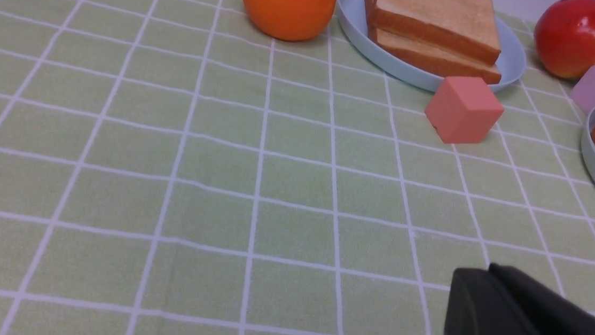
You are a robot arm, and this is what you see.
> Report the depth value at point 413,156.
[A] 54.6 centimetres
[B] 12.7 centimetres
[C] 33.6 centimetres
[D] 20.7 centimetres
C
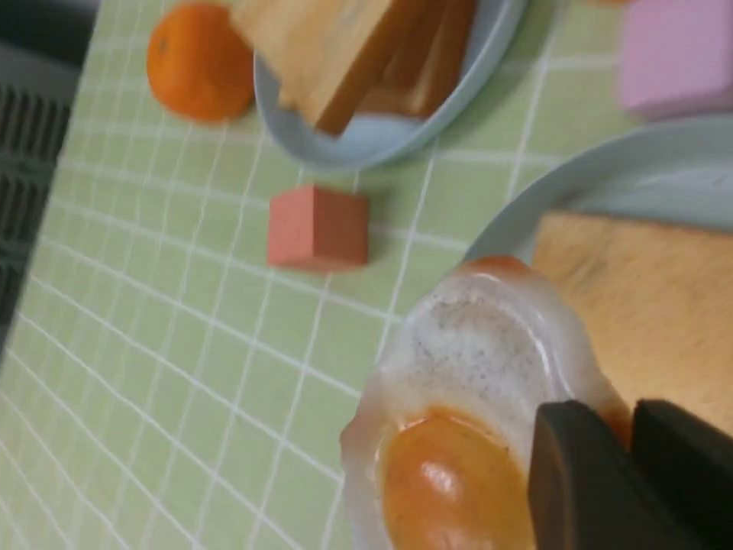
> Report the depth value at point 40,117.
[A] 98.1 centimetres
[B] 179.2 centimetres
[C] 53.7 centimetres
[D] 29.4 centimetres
A
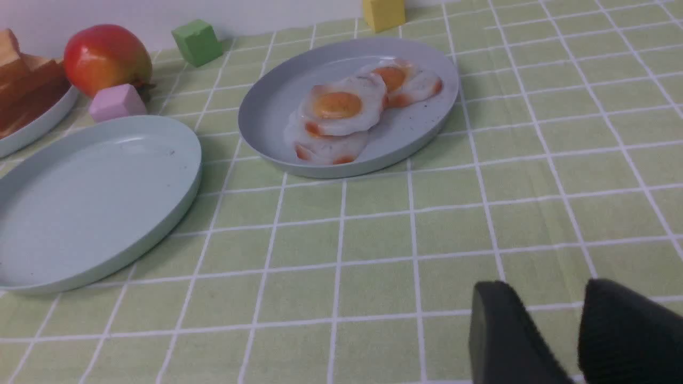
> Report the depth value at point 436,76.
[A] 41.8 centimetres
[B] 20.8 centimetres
A
